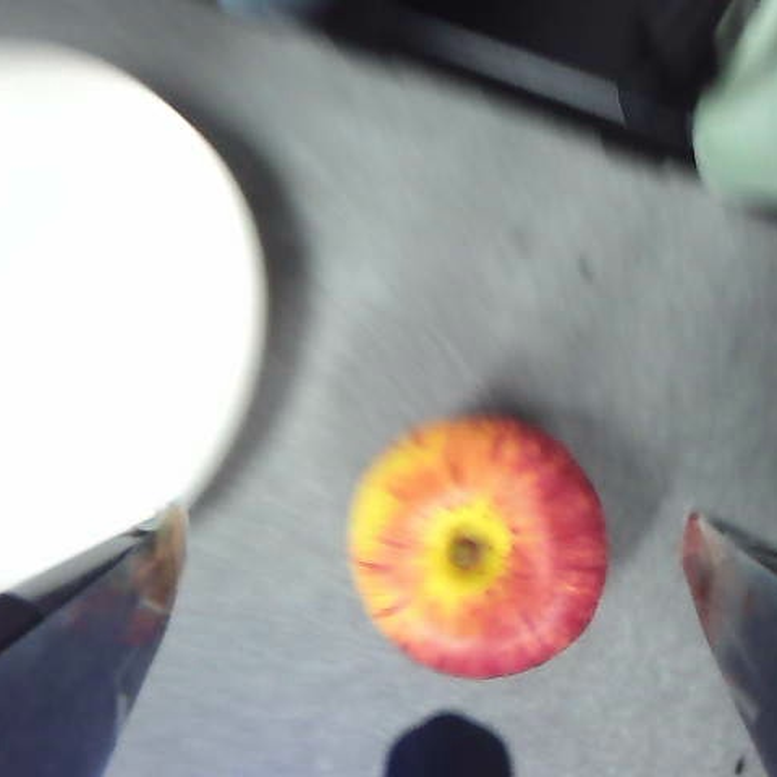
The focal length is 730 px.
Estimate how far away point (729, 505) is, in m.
0.246
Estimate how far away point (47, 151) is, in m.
0.290
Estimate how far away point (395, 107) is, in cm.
28.6
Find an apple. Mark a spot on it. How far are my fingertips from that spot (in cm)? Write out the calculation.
Where the fingertips would meet: at (436, 527), depth ~ 13.4 cm
Apple: at (479, 538), depth ~ 18.9 cm
Ahead = object depth - fingertip depth = 18.9 - 13.4 = 5.5 cm
Right of the fingertips ~ 1.1 cm
Down from the fingertips ~ 1.4 cm
Total distance = sqrt(ahead**2 + right**2 + down**2) = sqrt(5.5**2 + 1.1**2 + 1.4**2) = 5.8 cm
